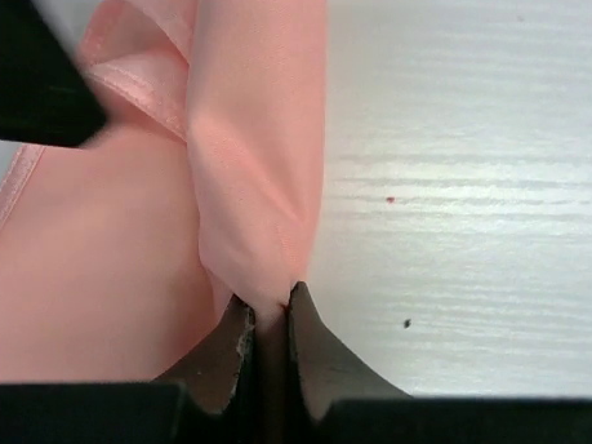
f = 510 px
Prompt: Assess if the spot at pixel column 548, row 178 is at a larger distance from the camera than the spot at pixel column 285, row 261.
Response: Yes.

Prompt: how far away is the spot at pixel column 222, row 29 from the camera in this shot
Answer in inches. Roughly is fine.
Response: 6 inches.

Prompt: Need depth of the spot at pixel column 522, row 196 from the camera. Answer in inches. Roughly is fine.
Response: 6 inches.

